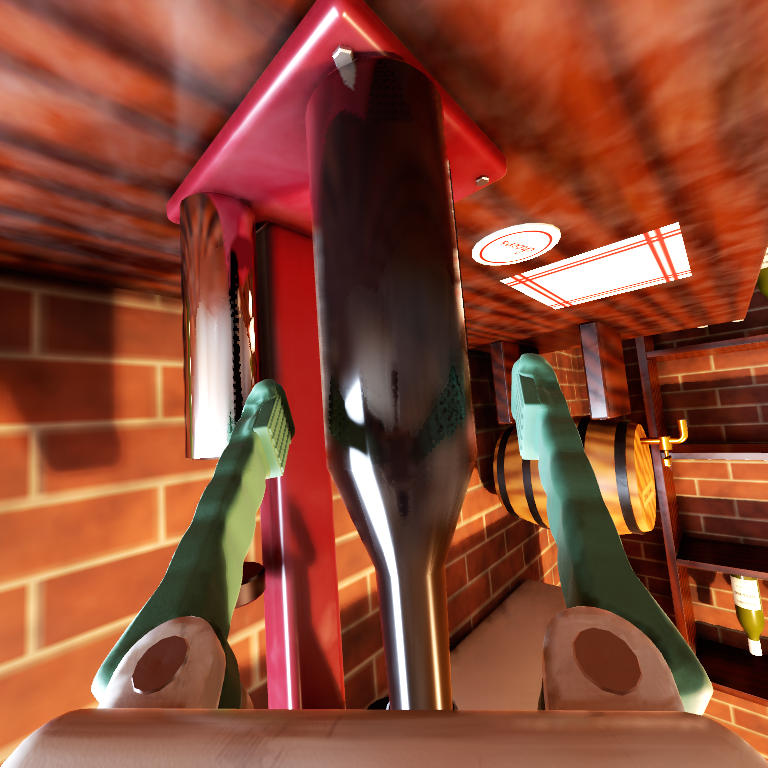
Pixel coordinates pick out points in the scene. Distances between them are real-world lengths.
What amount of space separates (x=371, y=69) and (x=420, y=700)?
0.276m

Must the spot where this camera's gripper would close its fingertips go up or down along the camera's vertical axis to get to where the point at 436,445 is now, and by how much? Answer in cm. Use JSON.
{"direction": "down", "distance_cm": 1.8}

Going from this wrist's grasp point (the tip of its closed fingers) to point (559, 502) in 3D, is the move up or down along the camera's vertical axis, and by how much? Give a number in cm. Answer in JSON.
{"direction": "down", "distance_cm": 2.4}

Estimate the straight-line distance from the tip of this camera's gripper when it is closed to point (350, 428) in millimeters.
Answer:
33

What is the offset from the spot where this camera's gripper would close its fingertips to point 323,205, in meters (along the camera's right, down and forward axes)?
(-0.034, -0.089, -0.008)

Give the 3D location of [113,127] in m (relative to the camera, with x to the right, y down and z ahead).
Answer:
(-0.159, -0.151, 0.216)

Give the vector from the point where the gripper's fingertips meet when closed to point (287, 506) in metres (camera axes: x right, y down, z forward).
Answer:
(-0.077, 0.083, 0.092)

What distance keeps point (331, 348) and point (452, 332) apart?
54 mm

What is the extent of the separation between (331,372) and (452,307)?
0.202ft

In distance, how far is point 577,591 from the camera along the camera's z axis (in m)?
0.074

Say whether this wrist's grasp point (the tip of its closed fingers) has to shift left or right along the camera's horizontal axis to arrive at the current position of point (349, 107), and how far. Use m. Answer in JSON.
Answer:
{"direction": "left", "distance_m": 0.022}

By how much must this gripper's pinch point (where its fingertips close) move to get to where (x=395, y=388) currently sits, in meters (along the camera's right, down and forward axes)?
(-0.002, -0.005, -0.028)

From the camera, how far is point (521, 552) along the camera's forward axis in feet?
3.859

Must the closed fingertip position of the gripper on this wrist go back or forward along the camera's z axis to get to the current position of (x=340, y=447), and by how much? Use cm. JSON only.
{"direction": "back", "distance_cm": 1.9}

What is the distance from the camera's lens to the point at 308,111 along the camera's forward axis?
18.1cm

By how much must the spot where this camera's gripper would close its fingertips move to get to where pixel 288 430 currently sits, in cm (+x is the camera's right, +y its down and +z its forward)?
(-5.3, 1.6, 0.1)

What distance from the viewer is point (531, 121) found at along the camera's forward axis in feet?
0.772

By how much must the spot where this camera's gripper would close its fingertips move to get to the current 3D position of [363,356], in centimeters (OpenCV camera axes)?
(-1.5, -1.8, -2.4)

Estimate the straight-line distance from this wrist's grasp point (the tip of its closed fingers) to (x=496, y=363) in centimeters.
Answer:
84.4

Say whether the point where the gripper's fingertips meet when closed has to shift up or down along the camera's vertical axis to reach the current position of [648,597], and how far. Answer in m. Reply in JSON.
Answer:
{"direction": "down", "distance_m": 0.033}
